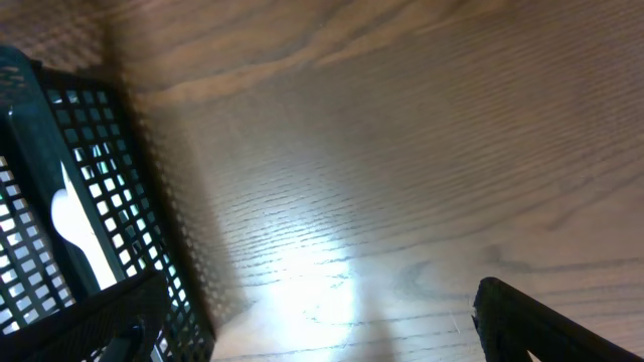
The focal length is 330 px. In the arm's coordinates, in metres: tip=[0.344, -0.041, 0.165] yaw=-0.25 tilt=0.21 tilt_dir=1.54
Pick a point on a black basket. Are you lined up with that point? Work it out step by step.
Black basket: at (65, 124)
Going straight down, the gripper lands at: (329, 174)
Offset right in the picture ~ -0.158 m
Offset up in the picture ~ 0.043 m
Picture right, in the arm's axes = (cos(yaw), sin(yaw)) = (cos(-0.25), sin(-0.25)) = (0.969, -0.247)
Picture up, in the arm's axes = (-sin(yaw), cos(yaw)) = (0.247, 0.969)
Move = offset right * picture right + offset up * picture up = -0.158 * (0.969, -0.247) + 0.043 * (0.247, 0.969) = (-0.142, 0.081) m
New position = tip + move = (0.344, -0.041) + (-0.142, 0.081) = (0.202, 0.040) m
Length of the move = sqrt((-0.142)**2 + 0.081**2) = 0.163 m
Lined up (within 0.02 m)? 0.163 >= 0.02, so no
